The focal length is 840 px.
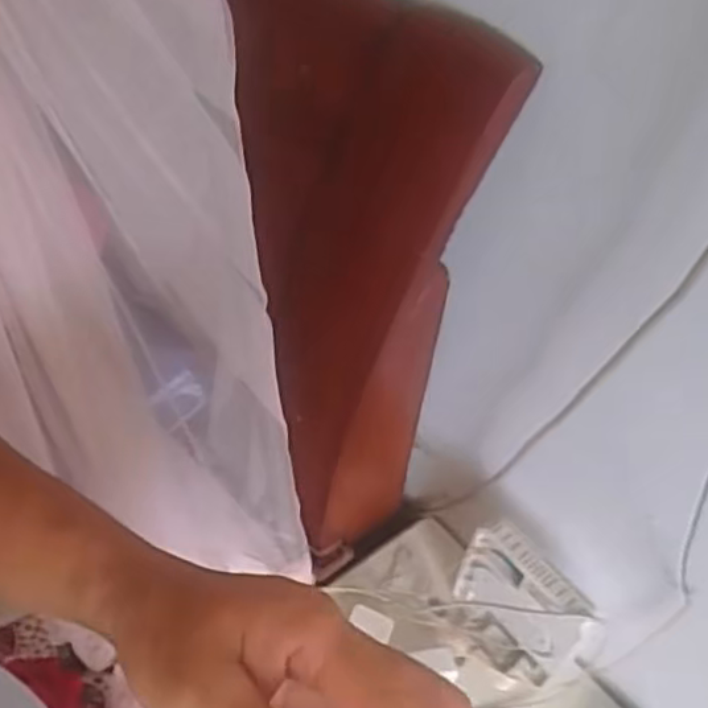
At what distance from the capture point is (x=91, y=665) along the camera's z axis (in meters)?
0.843

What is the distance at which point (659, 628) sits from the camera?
80.5 centimetres

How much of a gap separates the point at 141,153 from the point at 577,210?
425 millimetres

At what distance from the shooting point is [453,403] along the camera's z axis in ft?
3.044

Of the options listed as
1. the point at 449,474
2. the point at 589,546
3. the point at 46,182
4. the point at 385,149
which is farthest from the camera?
the point at 449,474

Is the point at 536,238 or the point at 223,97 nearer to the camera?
the point at 223,97

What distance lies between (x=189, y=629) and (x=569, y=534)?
0.651 m

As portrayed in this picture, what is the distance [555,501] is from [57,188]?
1.995ft

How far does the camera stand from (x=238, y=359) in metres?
0.646

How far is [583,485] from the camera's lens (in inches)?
32.96

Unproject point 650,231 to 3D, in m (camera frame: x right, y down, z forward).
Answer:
(0.223, -0.096, 0.691)

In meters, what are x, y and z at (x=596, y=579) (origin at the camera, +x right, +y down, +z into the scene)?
(0.227, 0.216, 0.871)

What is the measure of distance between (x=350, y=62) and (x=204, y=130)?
271 millimetres

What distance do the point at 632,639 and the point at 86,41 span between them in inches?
28.68

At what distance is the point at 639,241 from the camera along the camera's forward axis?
70.0cm

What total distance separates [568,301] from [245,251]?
1.085ft

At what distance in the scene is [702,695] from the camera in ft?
2.673

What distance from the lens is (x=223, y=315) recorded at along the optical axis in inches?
23.37

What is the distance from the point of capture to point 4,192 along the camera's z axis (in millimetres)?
442

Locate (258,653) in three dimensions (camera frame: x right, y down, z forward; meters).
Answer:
(-0.035, 0.103, 0.293)

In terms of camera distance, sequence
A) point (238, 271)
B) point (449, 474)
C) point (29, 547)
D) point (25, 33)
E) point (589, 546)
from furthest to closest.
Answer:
1. point (449, 474)
2. point (589, 546)
3. point (238, 271)
4. point (25, 33)
5. point (29, 547)

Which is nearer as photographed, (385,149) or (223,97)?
(223,97)

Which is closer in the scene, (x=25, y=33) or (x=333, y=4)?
(x=25, y=33)
